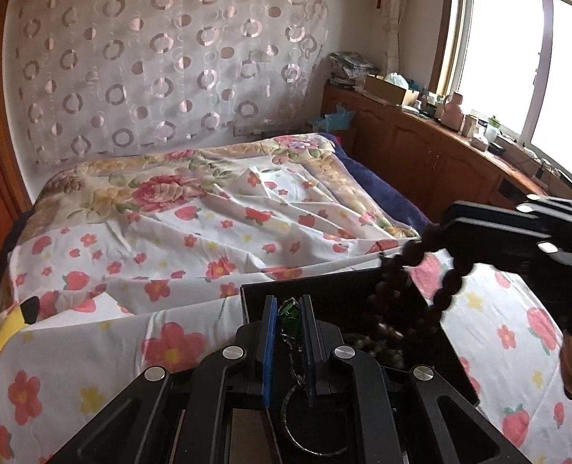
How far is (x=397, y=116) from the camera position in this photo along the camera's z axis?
1347mm

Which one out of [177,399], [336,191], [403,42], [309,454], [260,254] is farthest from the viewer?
[403,42]

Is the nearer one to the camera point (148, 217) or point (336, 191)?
point (148, 217)

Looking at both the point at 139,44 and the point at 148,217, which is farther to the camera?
the point at 139,44

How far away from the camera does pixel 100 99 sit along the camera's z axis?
1.16 metres

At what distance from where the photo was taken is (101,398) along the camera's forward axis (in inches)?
4.79

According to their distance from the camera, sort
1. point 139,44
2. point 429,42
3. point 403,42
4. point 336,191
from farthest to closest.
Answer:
point 403,42, point 429,42, point 139,44, point 336,191

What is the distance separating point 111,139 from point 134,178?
3.010ft

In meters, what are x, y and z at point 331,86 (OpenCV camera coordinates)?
(0.362, -1.169, 1.779)

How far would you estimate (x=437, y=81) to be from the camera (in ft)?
4.40

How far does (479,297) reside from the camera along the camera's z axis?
236 millimetres

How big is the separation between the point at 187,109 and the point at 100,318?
1644mm

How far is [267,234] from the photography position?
671mm

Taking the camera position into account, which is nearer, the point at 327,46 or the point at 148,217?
the point at 148,217

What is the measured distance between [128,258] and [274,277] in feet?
1.31

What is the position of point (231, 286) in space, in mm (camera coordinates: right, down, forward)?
(-95, 93, 427)

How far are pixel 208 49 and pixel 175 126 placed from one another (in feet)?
1.96

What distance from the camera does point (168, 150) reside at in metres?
1.65

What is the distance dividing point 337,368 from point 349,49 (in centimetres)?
231.4

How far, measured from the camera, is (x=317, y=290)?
170 mm

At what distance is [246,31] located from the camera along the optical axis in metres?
1.32

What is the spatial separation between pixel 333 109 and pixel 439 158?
38.75 inches

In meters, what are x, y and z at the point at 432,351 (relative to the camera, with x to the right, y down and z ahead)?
(0.103, 0.083, 0.143)
